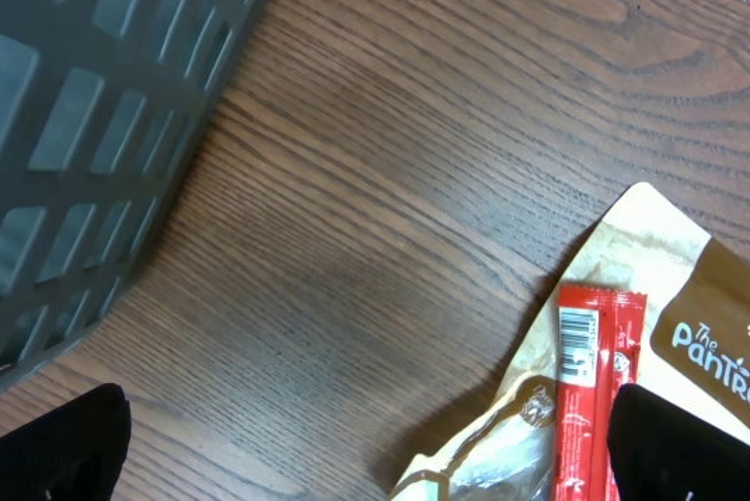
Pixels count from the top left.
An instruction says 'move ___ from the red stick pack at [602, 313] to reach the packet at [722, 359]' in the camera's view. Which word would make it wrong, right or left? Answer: left
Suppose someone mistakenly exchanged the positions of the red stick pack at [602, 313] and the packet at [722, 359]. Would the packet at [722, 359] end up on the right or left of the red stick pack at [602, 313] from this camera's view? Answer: left
